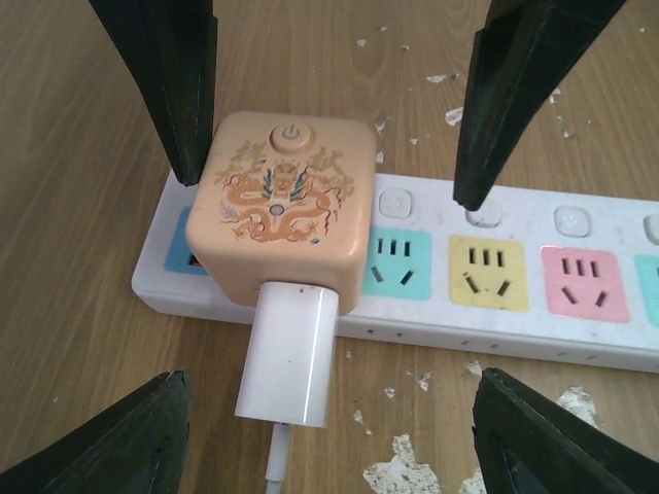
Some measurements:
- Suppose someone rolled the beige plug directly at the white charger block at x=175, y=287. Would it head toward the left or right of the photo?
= left
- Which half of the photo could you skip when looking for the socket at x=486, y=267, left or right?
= left
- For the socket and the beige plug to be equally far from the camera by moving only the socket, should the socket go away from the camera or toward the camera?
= toward the camera
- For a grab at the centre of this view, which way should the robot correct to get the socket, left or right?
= right
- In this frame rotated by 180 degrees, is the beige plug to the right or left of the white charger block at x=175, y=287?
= left
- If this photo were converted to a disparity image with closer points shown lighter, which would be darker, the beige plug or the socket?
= the socket
